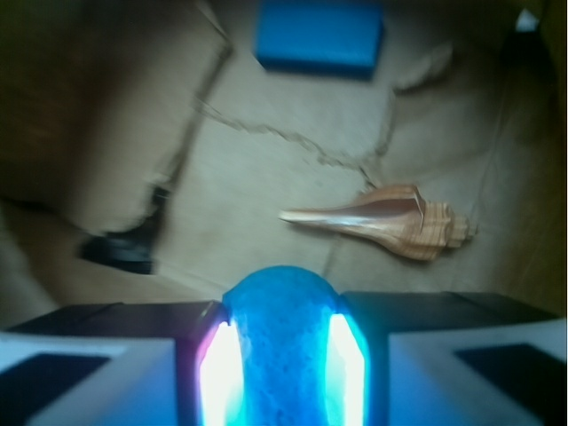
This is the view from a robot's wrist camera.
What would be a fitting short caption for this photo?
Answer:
Gripper's view of a seashell and blue objects
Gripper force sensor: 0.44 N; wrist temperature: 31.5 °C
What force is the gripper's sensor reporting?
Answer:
0.44 N
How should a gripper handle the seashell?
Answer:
Grip it gently around its wider part, avoiding pressure on the thin, pointed end.
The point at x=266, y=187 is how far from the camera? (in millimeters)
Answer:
162
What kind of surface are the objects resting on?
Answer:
A creased, brownish, paper-like surface
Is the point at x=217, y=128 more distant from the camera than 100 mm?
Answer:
yes
